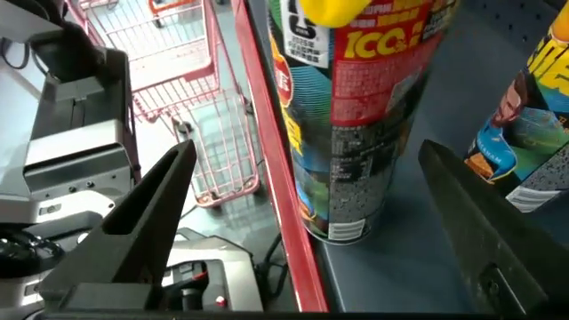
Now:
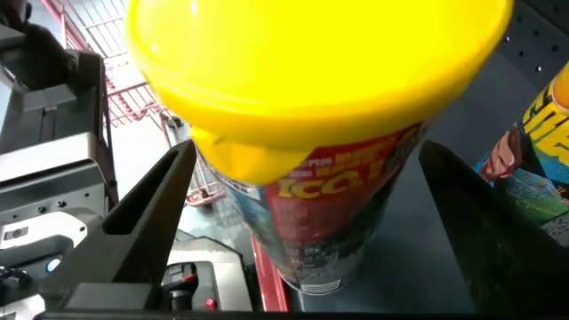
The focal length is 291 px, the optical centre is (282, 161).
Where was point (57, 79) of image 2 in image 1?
[87, 72]
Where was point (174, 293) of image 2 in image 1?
[185, 291]
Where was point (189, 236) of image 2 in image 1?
[200, 236]
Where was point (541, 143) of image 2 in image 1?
[544, 78]
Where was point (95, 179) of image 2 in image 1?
[122, 162]
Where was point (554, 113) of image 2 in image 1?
[553, 47]
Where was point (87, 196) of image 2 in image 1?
[114, 177]
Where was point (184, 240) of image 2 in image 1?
[195, 239]
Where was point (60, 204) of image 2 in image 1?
[89, 185]
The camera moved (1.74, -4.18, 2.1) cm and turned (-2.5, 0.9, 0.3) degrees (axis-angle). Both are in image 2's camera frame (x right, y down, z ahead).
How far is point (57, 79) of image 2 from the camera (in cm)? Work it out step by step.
Match in image 1: (87, 72)
Lens distortion: small
Without the rotation = (87, 72) rotated by (2.5, -0.9, -0.3) degrees = (77, 58)
Disparity in y = 58 - 79 = -21 px
Pixels from centre = 58 - 161 = -103 px
Depth = (focal length * move down - pixels from centre * move ahead) / disparity = (291 * (-4.18) - (-103) * 2.1) / (-21) = (-1216.38 - (-216.3)) / (-21) = -1000.08 / (-21) = 47.6 cm
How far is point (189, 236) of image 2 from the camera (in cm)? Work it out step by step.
Match in image 1: (200, 236)
Lens distortion: small
Without the rotation = (200, 236) rotated by (2.5, -0.9, -0.3) degrees = (196, 223)
Disparity in y = 223 - 236 = -13 px
Pixels from centre = 223 - 161 = 62 px
Depth = (focal length * move down - pixels from centre * move ahead) / disparity = (291 * (-4.18) - 62 * 2.1) / (-13) = (-1216.38 - 130.2) / (-13) = -1346.58 / (-13) = 103.6 cm
